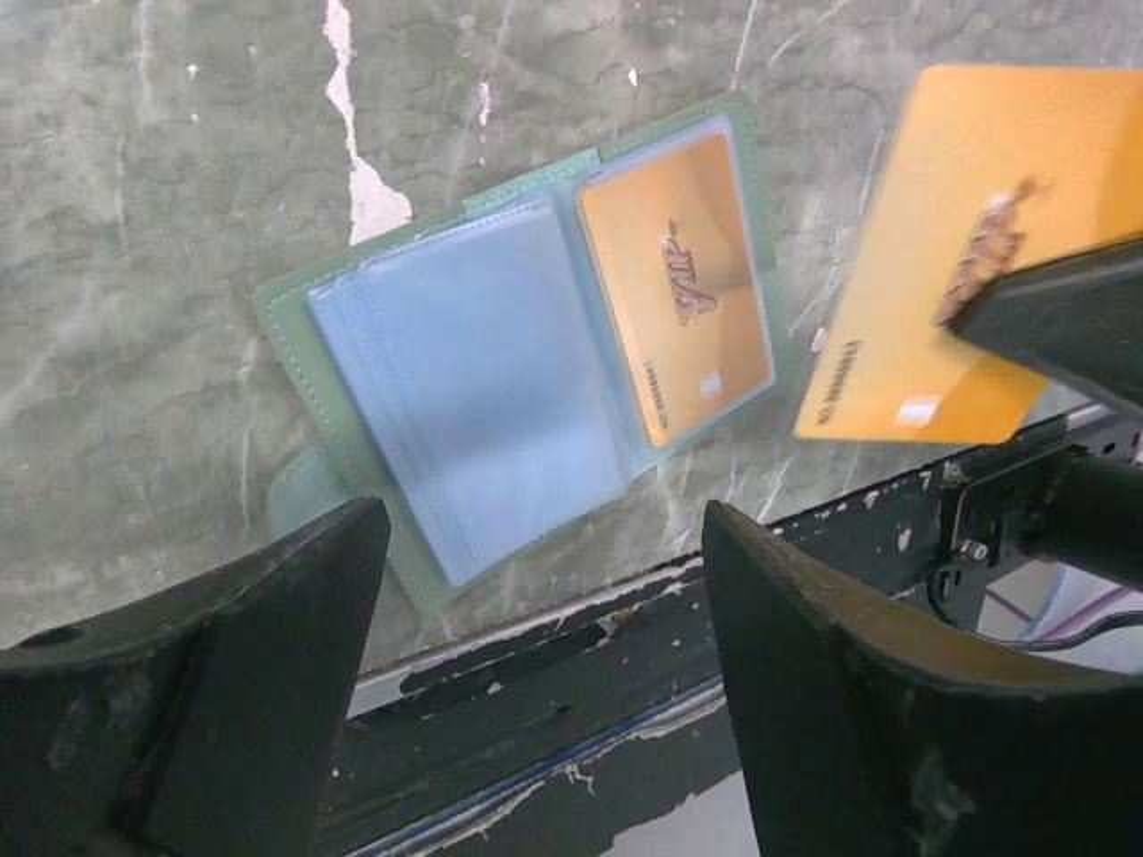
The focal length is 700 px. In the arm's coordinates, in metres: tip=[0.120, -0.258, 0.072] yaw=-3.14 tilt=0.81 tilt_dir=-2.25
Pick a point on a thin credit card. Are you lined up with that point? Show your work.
Thin credit card: pixel (665, 218)
Going straight down, the gripper lands at: (465, 454)
Error right in the image: about 0.065 m
Error up in the image: about 0.064 m
Image right, in the arm's axes = (cos(yaw), sin(yaw)) = (cos(-3.14), sin(-3.14)) = (-1.000, -0.002)
Image up, in the arm's axes = (-sin(yaw), cos(yaw)) = (0.002, -1.000)
Move = error right * image right + error up * image up = 0.065 * (-1.000, -0.002) + 0.064 * (0.002, -1.000) = (-0.065, -0.064) m
Goal = tip + move = (0.120, -0.258) + (-0.065, -0.064) = (0.055, -0.322) m
Length of the move = sqrt((-0.065)^2 + (-0.064)^2) = 0.091 m
Lined up (within 0.02 m)? 0.091 >= 0.02, so no
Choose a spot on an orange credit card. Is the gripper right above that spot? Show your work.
Orange credit card: pixel (1013, 170)
Going straight down, the gripper lands at: (465, 454)
Error right in the image: about 0.061 m
Error up in the image: about 0.070 m
Image right, in the arm's axes = (cos(yaw), sin(yaw)) = (cos(-3.14), sin(-3.14)) = (-1.000, -0.002)
Image up, in the arm's axes = (-sin(yaw), cos(yaw)) = (0.002, -1.000)
Move = error right * image right + error up * image up = 0.061 * (-1.000, -0.002) + 0.070 * (0.002, -1.000) = (-0.061, -0.070) m
Goal = tip + move = (0.120, -0.258) + (-0.061, -0.070) = (0.059, -0.328) m
Length of the move = sqrt((-0.061)^2 + (-0.070)^2) = 0.093 m
Lined up (within 0.02 m)? 0.093 >= 0.02, so no
